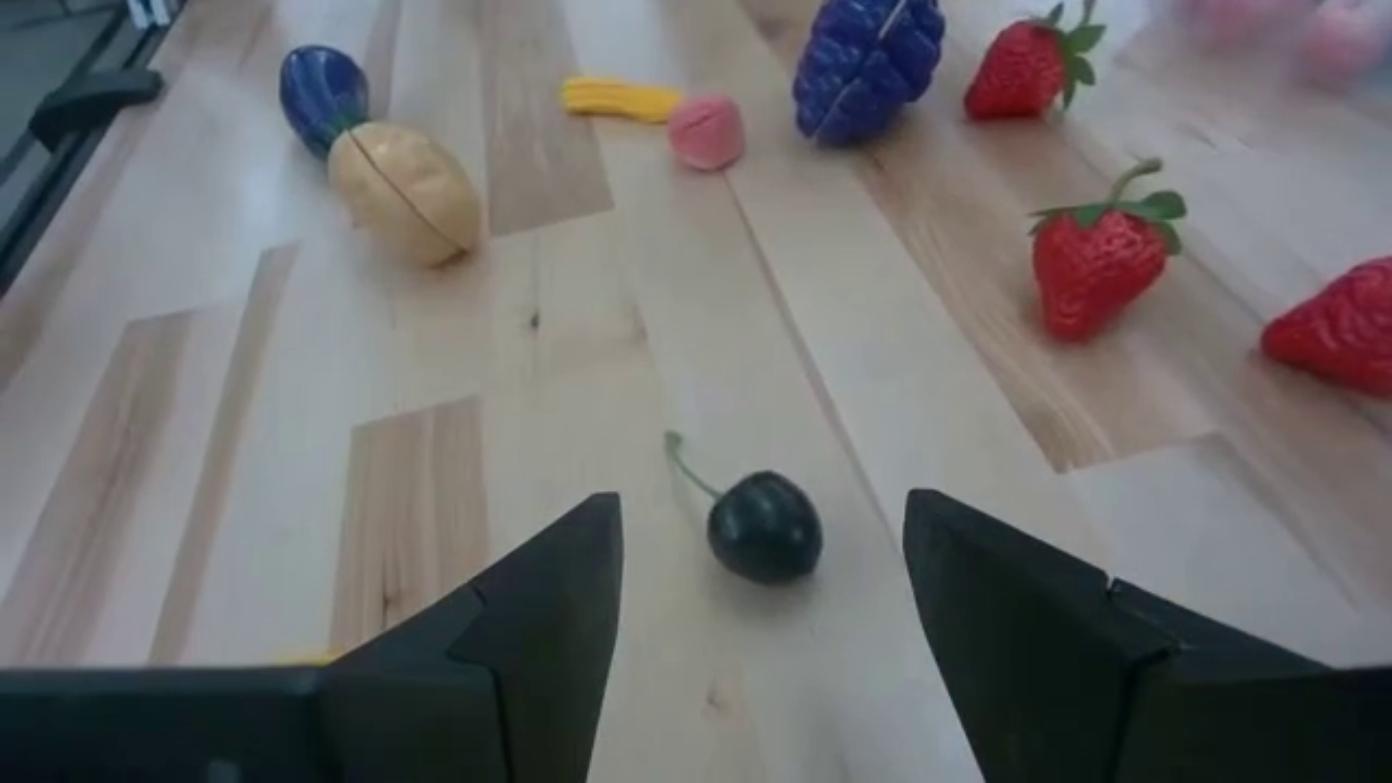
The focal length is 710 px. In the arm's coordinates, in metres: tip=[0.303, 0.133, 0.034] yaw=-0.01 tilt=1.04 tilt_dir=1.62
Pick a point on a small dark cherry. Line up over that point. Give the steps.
Small dark cherry: pixel (760, 525)
Where the gripper would land: (770, 646)
Gap right in the picture ≈ -0.001 m
Gap up in the picture ≈ 0.019 m
Picture right, in the arm's axes = (cos(yaw), sin(yaw)) = (cos(-0.01), sin(-0.01)) = (1.000, -0.010)
Picture up, in the arm's axes = (-sin(yaw), cos(yaw)) = (0.010, 1.000)
Move = gap right × picture right + gap up × picture up = -0.001 × (1.000, -0.010) + 0.019 × (0.010, 1.000) = (-0.001, 0.019) m
New position = tip + move = (0.303, 0.133) + (-0.001, 0.019) = (0.302, 0.152) m
Length of the move = √((-0.001)² + 0.019²) = 0.019 m
Lined up to begin with (within 0.02 m)? 0.019 < 0.02, so yes
